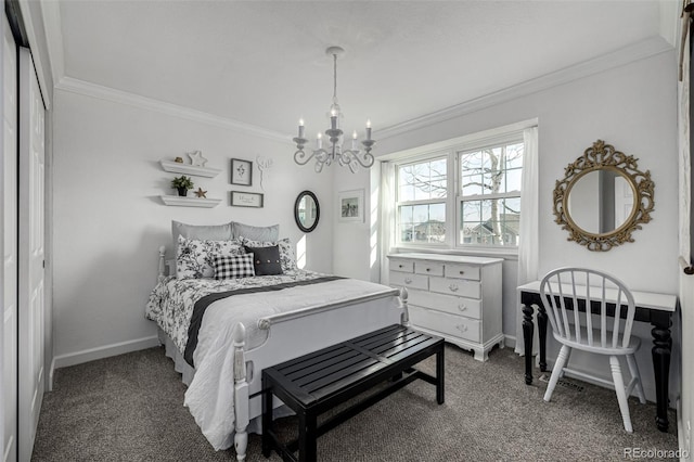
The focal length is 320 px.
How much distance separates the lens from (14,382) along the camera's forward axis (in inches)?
60.9

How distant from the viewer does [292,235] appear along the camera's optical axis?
4.47 meters

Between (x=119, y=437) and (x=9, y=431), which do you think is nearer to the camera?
(x=9, y=431)

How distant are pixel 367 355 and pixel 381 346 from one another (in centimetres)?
17

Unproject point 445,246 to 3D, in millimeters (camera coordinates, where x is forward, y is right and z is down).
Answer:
(3877, 1189, 191)

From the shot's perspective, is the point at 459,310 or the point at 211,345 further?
the point at 459,310

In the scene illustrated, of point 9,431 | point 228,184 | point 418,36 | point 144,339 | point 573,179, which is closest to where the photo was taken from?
point 9,431

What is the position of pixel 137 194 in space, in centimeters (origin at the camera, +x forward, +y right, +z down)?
(319, -209, -36)

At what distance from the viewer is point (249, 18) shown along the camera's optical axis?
6.61ft

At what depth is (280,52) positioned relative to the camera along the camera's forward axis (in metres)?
2.38

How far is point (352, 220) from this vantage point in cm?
464

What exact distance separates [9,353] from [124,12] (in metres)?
1.96

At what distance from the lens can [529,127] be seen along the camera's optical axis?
3088mm

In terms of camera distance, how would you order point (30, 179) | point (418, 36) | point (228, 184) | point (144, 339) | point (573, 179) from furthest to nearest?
point (228, 184), point (144, 339), point (573, 179), point (418, 36), point (30, 179)

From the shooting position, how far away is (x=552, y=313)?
228 cm

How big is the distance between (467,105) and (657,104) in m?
1.45

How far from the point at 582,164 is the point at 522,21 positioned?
1.29m

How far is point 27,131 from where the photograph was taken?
1638 millimetres

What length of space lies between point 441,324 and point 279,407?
6.20 feet

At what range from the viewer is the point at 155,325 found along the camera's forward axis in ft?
10.8

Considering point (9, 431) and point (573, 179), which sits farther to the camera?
point (573, 179)

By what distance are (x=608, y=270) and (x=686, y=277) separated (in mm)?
988

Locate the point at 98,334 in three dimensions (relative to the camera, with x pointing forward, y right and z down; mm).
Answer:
(2980, -2319, 965)
